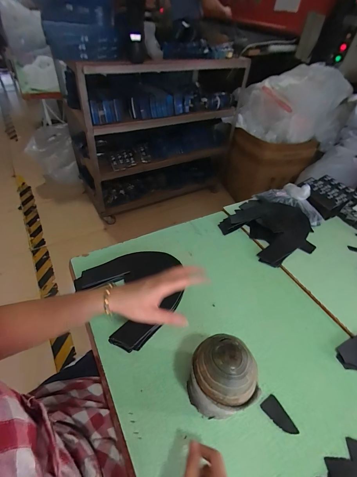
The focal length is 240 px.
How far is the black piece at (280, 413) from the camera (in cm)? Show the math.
Edges: (266, 397), (296, 434)
Physical span ≈ 8.8 cm
Apparent span = √((296 - 266)² + (434 - 397)²) = 48 px
Depth = focal length × physical span / apparent span = 240 × 8.8 / 48 = 44.0 cm
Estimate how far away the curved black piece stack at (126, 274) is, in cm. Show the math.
Edges: (108, 341), (184, 291)
Physical span ≈ 22.9 cm
Apparent span = √((184 - 108)² + (341 - 291)²) = 91 px
Depth = focal length × physical span / apparent span = 240 × 22.9 / 91 = 60.4 cm
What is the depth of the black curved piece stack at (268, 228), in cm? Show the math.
Edges: (219, 229), (312, 230)
Physical span ≈ 30.4 cm
Apparent span = √((312 - 219)² + (230 - 229)²) = 93 px
Depth = focal length × physical span / apparent span = 240 × 30.4 / 93 = 78.5 cm
